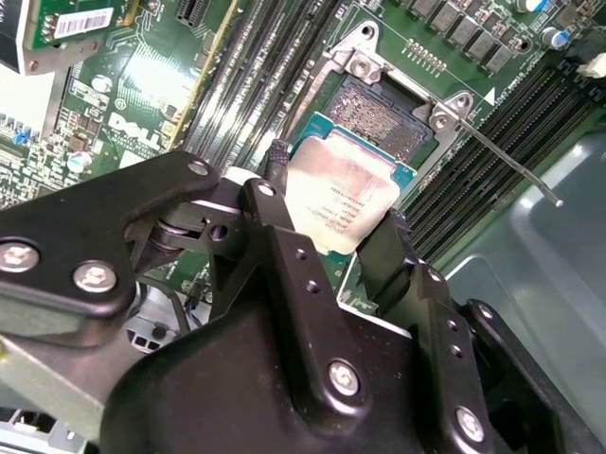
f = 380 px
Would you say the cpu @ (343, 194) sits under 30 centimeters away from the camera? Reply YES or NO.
YES

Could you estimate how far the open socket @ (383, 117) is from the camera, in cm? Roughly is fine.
18

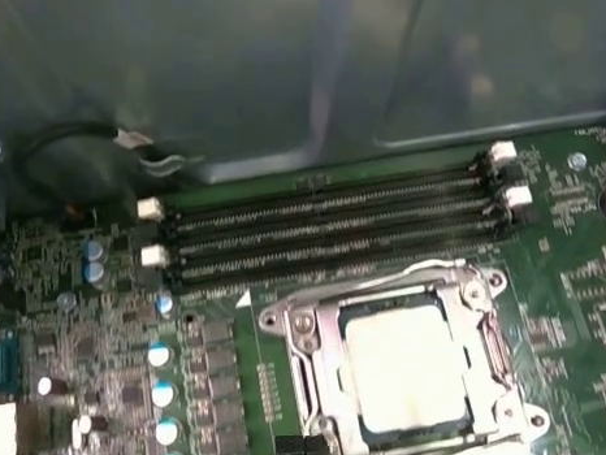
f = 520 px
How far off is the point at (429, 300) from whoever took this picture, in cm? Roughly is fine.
21

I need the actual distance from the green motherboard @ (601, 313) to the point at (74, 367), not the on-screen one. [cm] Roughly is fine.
21

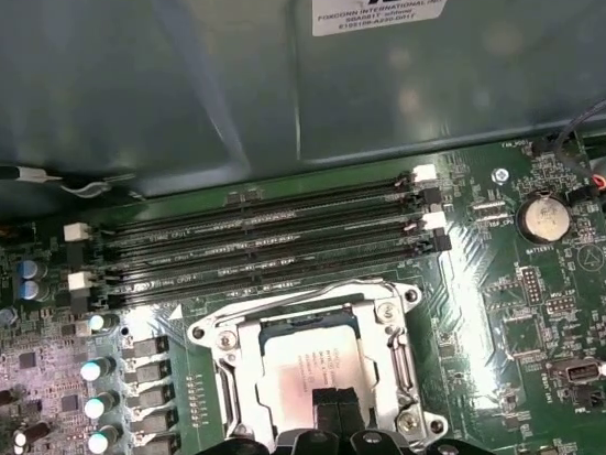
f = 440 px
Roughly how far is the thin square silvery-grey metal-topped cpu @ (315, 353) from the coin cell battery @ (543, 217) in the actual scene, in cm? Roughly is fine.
12

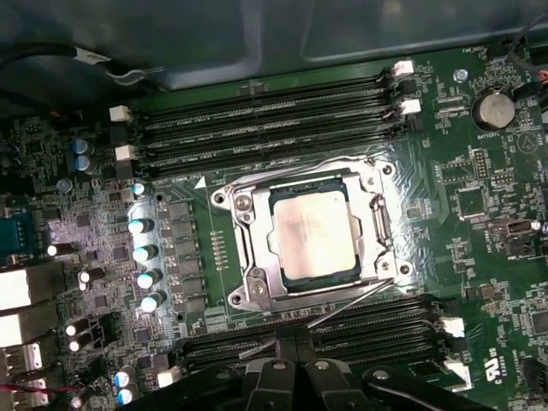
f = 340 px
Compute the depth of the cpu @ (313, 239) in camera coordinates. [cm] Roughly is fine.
18

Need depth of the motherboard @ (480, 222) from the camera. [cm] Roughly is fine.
19

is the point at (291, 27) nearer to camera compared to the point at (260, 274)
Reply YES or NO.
YES

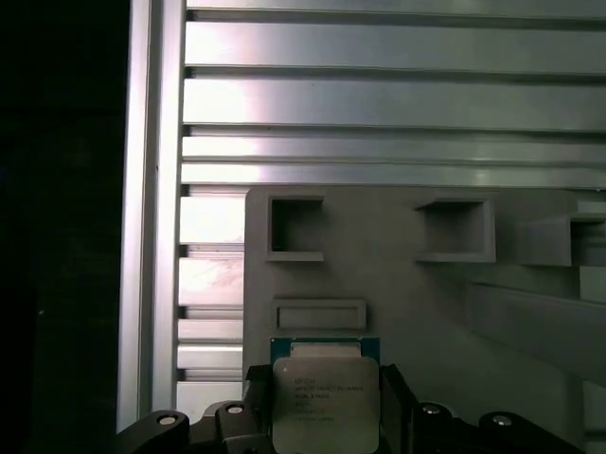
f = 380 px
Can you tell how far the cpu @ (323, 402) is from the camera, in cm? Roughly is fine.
15

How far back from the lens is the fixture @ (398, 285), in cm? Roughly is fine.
24

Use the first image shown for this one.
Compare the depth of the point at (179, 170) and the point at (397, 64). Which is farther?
point at (397, 64)

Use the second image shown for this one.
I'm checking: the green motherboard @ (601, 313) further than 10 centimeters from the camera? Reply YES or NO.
YES

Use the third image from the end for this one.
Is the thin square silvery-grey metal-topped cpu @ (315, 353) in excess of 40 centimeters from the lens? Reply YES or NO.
NO

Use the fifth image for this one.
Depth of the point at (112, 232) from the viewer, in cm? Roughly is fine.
107

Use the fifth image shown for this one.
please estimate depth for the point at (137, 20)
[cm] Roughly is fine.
25

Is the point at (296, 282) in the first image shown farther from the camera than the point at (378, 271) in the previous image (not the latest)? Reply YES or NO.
NO

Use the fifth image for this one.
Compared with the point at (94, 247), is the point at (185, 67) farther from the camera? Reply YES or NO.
NO

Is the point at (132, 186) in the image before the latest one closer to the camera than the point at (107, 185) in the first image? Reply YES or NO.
NO

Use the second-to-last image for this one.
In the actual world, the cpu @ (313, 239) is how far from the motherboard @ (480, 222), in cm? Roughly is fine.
10

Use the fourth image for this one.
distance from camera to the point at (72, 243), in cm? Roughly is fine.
18

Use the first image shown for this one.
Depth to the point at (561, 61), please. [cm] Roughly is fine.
16

